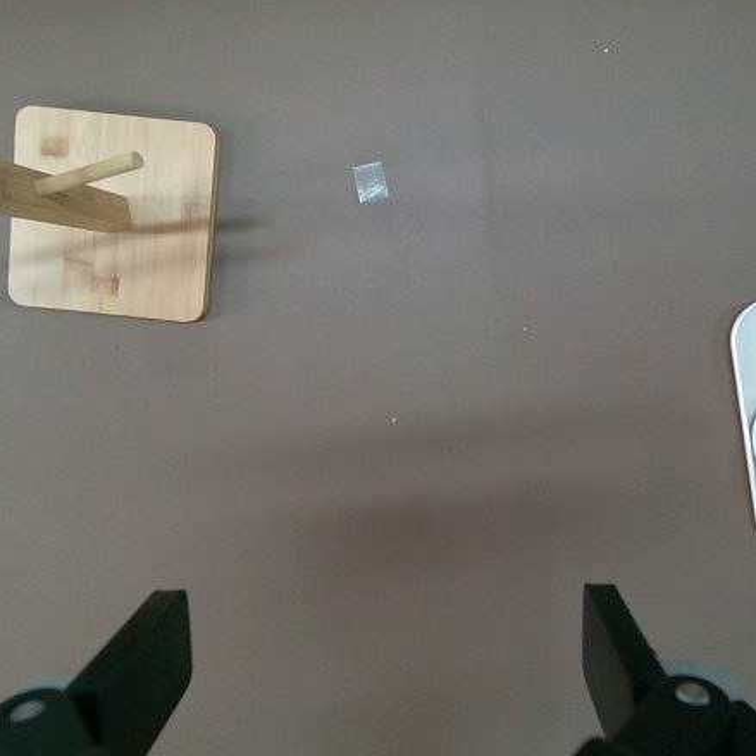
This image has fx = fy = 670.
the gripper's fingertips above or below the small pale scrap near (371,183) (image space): Below
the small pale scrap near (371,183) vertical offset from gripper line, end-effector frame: Up by 16.3 centimeters
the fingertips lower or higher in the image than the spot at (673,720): Higher
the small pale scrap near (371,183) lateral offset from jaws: Left by 4.0 centimeters
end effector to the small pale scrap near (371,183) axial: 39.1 centimeters
